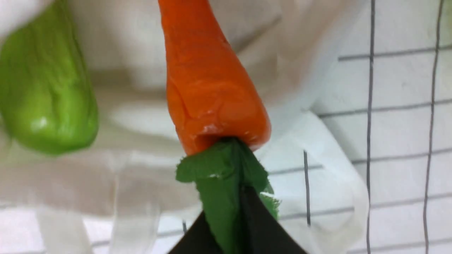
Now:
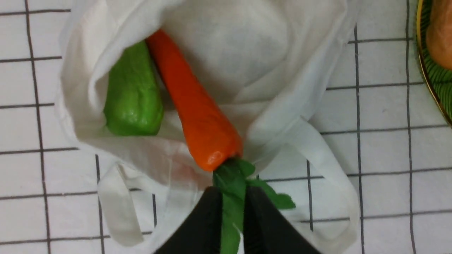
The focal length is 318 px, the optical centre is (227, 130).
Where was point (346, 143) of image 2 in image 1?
[353, 125]
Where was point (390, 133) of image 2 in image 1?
[408, 110]
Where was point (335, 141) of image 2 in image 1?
[339, 123]
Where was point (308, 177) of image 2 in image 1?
[305, 169]
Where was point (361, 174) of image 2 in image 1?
[369, 160]
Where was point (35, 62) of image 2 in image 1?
out of view
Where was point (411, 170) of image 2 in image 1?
[431, 152]
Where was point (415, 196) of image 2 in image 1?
[432, 182]
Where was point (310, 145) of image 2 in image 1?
[309, 133]
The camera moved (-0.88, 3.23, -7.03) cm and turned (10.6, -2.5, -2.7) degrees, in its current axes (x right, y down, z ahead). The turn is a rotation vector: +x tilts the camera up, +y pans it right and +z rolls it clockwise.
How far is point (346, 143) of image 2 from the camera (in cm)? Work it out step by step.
Same point in image 1: (353, 125)
Lens distortion: small
Corrected for the turn = (353, 125) rotated by (-10.6, 2.5, 2.7) degrees = (370, 191)
Shift in y = 191 - 143 = 48 px
Pixels from centre = 191 - 130 = 61 px
Depth = (focal length * move down - pixels from centre * move ahead) / shift = (318 * 3.23 - 61 * (-7.03)) / 48 = (1027.14 - (-428.83)) / 48 = 1455.97 / 48 = 30.3 cm
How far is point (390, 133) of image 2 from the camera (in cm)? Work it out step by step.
Same point in image 1: (408, 110)
Lens distortion: small
Corrected for the turn = (408, 110) rotated by (-10.6, 2.5, 2.7) degrees = (428, 179)
Shift in y = 179 - 133 = 46 px
Pixels from centre = 179 - 130 = 49 px
Depth = (focal length * move down - pixels from centre * move ahead) / shift = (318 * 3.23 - 49 * (-7.03)) / 46 = (1027.14 - (-344.47)) / 46 = 1371.61 / 46 = 29.8 cm
